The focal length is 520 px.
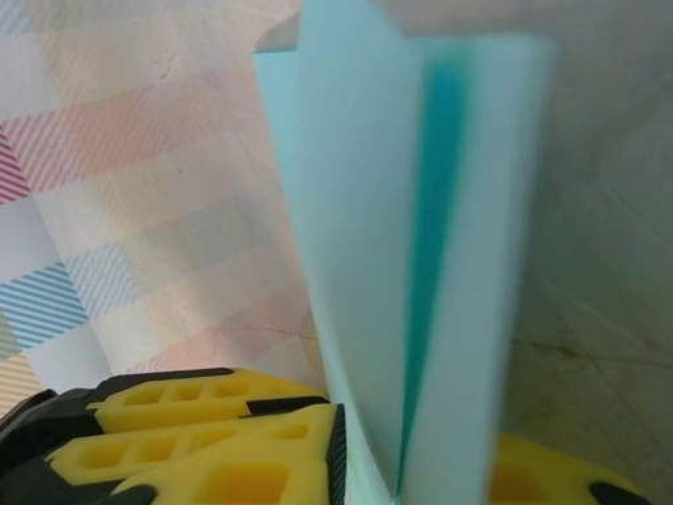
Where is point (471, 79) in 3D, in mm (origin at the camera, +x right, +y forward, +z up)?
(17, 63, 22)

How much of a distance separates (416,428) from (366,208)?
0.037 metres

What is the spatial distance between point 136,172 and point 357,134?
14.9cm

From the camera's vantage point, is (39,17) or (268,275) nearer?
(268,275)

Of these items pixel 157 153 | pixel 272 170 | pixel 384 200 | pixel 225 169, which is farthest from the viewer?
pixel 157 153

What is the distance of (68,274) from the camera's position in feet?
1.990

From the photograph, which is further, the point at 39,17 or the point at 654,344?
the point at 39,17

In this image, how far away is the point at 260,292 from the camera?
0.153 metres

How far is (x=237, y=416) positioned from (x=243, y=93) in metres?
0.081

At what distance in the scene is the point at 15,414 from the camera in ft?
0.539

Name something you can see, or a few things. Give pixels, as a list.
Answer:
- plaid wall (28,182)

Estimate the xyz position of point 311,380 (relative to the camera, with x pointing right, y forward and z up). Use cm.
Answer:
(-0.7, 15.0, -3.7)

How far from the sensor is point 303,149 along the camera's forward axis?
0.332 ft

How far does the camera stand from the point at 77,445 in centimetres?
12.0

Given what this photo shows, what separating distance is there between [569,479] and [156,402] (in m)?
0.114

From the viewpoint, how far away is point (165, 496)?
6.3 centimetres

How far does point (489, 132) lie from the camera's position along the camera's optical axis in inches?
2.49

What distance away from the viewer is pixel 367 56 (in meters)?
0.076
